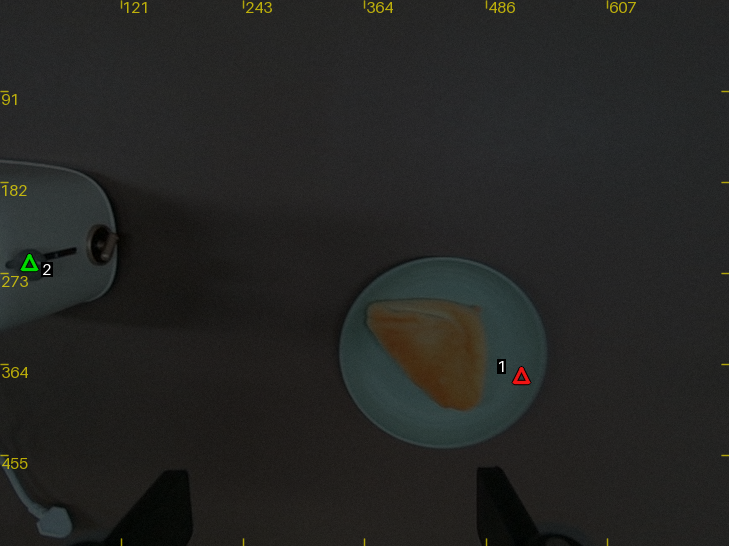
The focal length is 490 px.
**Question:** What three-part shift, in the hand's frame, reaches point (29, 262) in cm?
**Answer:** Left 24.3 centimetres, up 5.3 centimetres, forward 21.0 centimetres.

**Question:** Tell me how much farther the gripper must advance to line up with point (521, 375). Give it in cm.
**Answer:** About 32.4 centimetres.

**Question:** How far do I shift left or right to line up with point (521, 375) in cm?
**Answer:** Right 16.0 centimetres.

